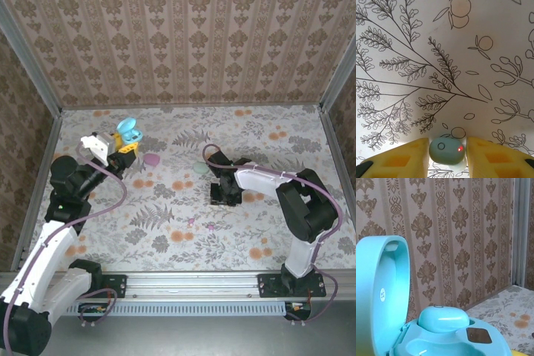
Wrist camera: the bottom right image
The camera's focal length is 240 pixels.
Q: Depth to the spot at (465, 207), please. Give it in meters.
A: 0.744 meters
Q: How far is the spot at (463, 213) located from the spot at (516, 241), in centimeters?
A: 29.8 centimeters
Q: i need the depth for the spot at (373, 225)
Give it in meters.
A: 0.570 meters
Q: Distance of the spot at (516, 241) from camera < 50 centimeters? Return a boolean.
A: false
